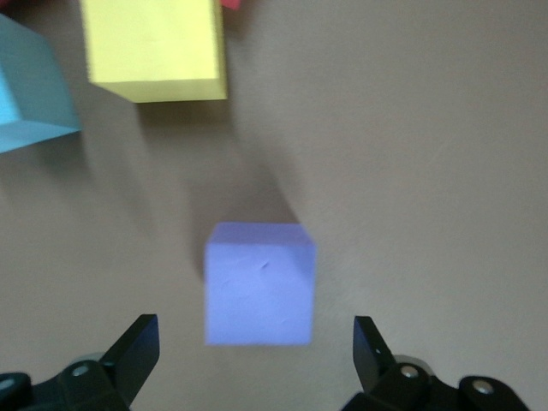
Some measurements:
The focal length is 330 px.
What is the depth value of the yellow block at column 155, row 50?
around 16.4 centimetres
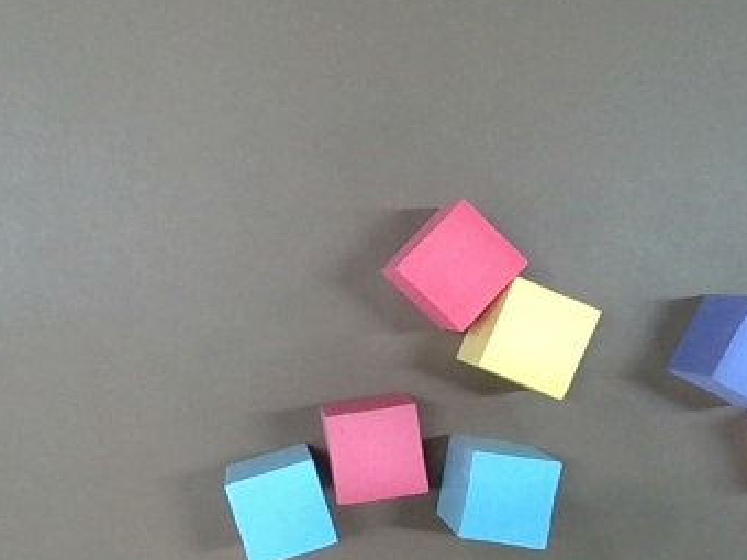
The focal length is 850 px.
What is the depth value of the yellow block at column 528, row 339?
around 54.8 centimetres
